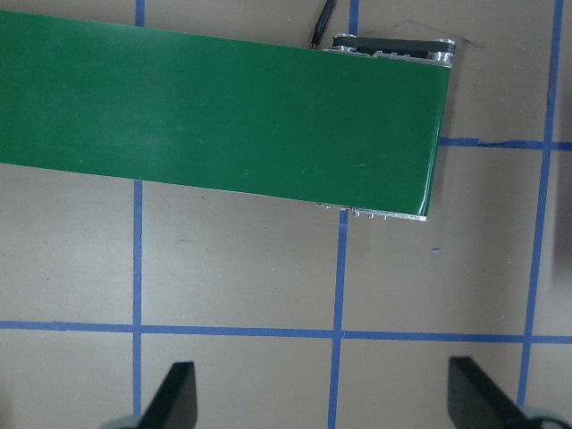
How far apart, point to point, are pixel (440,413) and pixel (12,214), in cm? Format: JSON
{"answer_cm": 57.9}
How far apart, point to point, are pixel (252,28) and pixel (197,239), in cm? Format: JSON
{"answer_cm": 25.3}
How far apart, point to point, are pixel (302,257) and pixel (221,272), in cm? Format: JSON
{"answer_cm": 10.0}
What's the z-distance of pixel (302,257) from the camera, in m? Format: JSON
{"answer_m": 0.499}
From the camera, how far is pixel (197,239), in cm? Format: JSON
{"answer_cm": 49.4}
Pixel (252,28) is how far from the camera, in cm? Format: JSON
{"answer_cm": 47.2}
